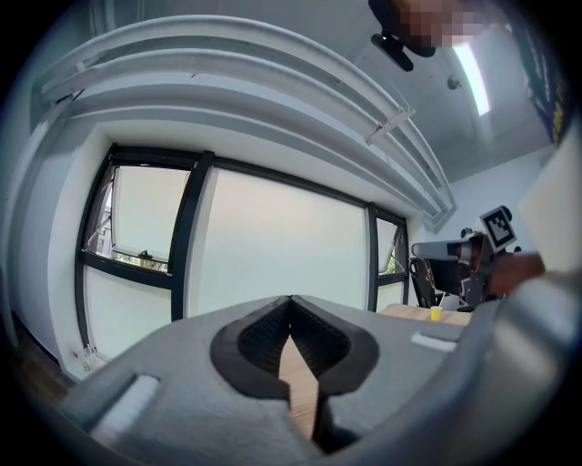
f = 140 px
Is the spot at pixel (x=385, y=242) farther from the camera than the spot at pixel (x=215, y=255), or is it the other way around? Answer: The spot at pixel (x=385, y=242).
From the spot at pixel (x=302, y=105), how far is the spot at pixel (x=385, y=242)? Answer: 180.6 cm.
Please tell me whether the spot at pixel (x=412, y=262) or the spot at pixel (x=240, y=293) is farther from the camera. Answer: The spot at pixel (x=412, y=262).
Taking the spot at pixel (x=302, y=105) as the closer one, how much farther is the spot at pixel (x=210, y=202)? Answer: 19.5 cm.
